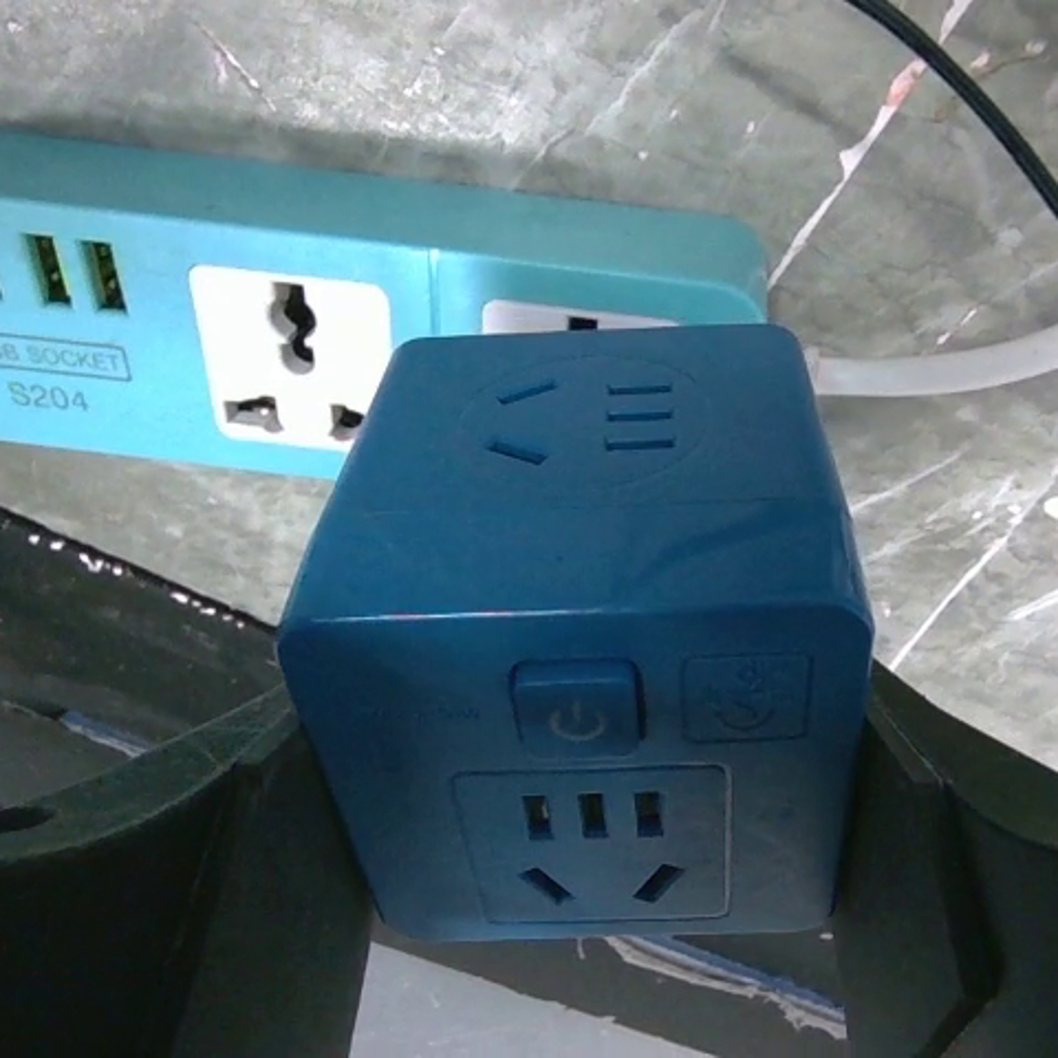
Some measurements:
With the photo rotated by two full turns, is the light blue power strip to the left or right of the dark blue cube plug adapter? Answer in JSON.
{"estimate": "left"}
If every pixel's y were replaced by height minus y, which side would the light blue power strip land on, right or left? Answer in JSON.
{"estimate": "left"}
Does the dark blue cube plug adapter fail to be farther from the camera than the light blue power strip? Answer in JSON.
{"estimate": "yes"}
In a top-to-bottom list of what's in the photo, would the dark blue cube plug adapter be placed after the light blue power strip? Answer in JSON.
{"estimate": "yes"}
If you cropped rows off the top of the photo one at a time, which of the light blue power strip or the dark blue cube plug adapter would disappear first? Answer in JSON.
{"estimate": "the light blue power strip"}
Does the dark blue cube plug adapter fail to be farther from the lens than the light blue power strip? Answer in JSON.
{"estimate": "yes"}
